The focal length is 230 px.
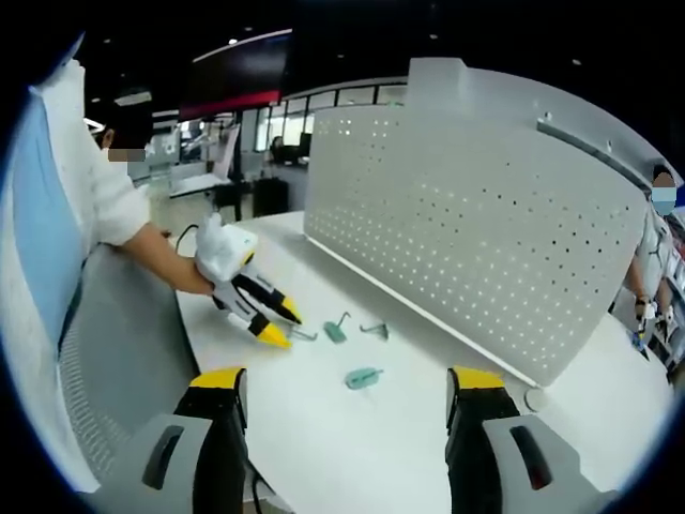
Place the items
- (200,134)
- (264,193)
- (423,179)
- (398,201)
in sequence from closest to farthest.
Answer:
(423,179), (398,201), (264,193), (200,134)

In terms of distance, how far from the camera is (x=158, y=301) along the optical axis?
30.7 centimetres

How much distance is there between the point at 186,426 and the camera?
1.94 inches

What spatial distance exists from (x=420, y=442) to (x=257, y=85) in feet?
3.458

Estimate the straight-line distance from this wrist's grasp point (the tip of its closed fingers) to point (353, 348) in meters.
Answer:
0.219

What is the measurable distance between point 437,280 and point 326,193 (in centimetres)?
33.7

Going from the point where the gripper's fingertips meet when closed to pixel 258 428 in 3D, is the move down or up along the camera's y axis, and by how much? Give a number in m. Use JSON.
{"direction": "down", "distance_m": 0.132}

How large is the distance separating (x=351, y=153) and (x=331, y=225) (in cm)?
18.8

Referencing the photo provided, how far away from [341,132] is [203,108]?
745 mm

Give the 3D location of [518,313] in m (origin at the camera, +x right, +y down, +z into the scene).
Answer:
(0.272, 0.075, 0.278)

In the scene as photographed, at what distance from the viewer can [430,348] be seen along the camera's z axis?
34.7 centimetres

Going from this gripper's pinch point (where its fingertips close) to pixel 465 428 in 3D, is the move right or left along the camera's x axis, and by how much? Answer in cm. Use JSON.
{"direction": "right", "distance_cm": 2.8}

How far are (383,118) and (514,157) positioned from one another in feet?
0.827

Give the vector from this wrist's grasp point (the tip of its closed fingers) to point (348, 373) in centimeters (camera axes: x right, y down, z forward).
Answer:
(-0.8, 9.5, 16.5)

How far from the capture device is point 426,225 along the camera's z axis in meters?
0.373

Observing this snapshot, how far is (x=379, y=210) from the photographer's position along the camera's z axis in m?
0.441

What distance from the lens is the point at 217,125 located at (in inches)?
133.01

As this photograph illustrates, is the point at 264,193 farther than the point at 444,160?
Yes

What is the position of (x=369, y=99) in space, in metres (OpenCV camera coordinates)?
(0.429, -3.053, 3.325)

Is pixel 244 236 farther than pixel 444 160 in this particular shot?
No

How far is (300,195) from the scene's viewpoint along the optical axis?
2630mm

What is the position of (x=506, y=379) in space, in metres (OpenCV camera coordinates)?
(0.277, 0.197, 0.282)

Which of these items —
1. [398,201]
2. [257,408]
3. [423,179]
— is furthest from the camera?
[398,201]

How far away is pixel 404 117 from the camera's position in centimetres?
33.6

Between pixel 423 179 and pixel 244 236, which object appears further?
pixel 423 179

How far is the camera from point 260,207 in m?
2.773

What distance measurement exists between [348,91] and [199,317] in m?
4.811
